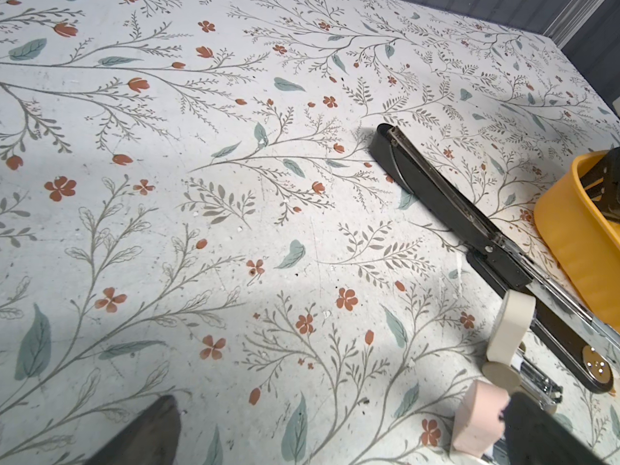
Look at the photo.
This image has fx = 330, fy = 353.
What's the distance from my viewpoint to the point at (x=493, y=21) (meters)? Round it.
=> 0.64 meters
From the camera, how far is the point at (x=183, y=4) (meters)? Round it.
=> 0.35 meters
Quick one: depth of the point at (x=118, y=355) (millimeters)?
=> 190 millimeters
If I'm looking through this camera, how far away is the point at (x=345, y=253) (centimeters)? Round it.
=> 26 centimeters
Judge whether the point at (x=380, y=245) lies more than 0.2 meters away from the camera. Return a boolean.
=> true
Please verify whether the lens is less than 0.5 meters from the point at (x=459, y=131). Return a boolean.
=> true
